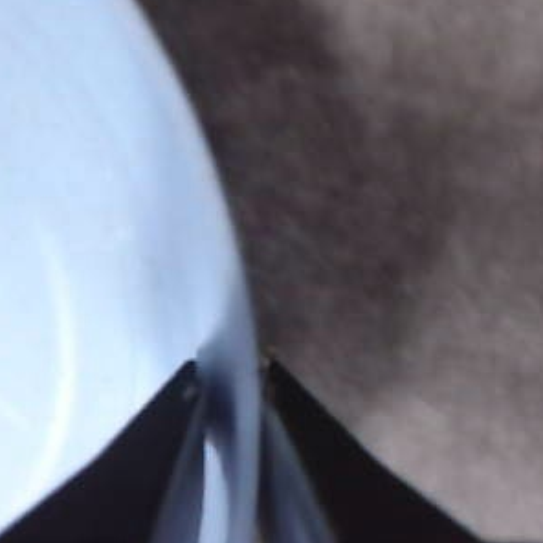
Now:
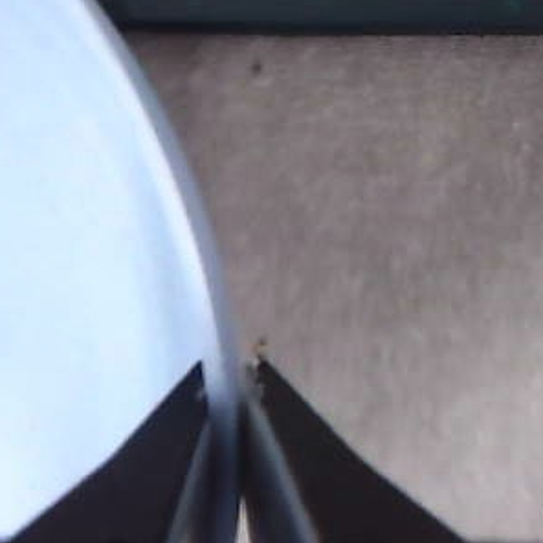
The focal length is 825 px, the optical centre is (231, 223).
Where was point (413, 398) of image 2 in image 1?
hidden
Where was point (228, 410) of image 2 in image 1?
on the gripper
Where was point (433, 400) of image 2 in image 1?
hidden
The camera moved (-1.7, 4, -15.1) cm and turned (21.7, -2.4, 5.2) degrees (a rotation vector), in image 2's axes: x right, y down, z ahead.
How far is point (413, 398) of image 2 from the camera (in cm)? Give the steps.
In image 1: hidden, so can't triangulate
Depth ≈ 26.0 cm
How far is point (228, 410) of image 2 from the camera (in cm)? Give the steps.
In image 1: it moves with the camera, so can't triangulate
Depth ≈ 11.5 cm
